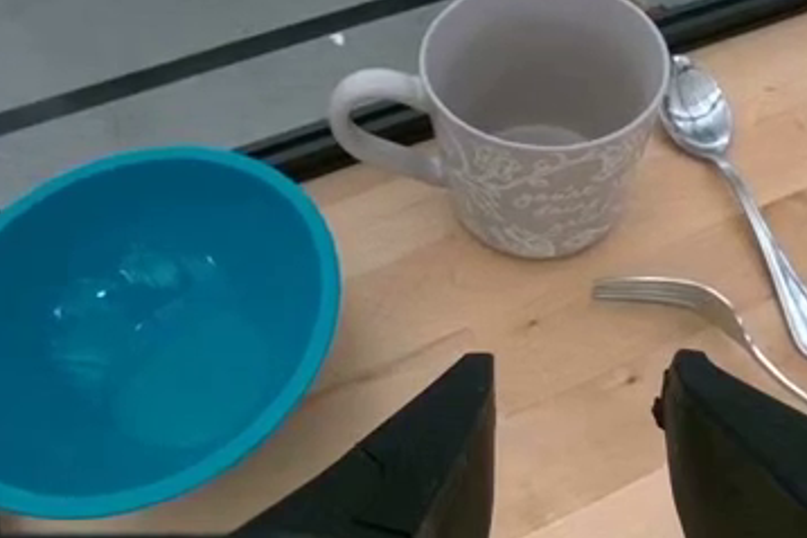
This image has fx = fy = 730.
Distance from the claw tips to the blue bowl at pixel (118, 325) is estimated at 27.3cm.
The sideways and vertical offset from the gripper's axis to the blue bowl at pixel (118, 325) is 17.9cm to the left and 7.7cm down.
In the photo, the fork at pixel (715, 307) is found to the right of the gripper.
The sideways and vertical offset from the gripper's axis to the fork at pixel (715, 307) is 8.4cm to the right and 7.6cm down.
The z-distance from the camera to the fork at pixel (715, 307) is 33.3cm.
